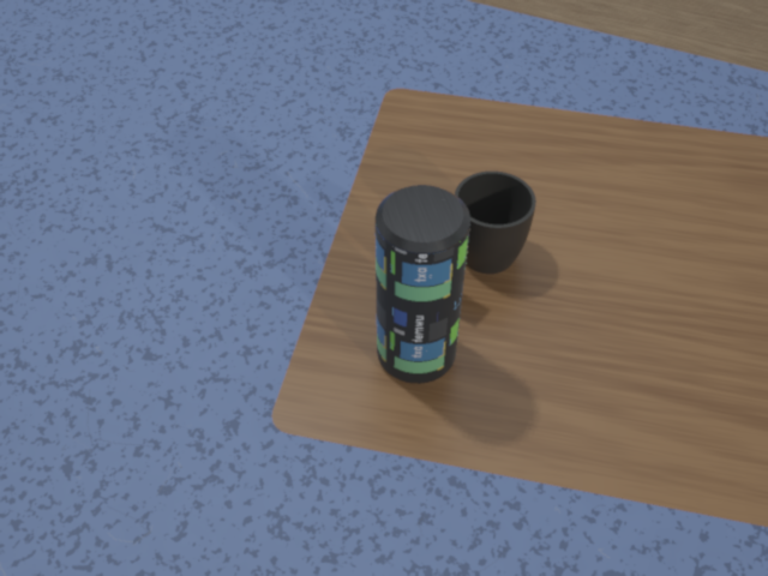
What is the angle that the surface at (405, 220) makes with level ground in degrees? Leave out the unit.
0
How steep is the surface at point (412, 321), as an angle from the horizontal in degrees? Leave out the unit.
90
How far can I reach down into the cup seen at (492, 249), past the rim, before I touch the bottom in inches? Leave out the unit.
2.1
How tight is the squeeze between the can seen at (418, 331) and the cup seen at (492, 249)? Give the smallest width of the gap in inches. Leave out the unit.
2.1
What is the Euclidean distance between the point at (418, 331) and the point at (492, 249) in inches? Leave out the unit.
4.3
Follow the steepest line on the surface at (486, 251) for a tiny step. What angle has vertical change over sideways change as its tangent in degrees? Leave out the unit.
84
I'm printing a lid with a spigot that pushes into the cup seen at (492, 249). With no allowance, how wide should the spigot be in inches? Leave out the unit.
2.0
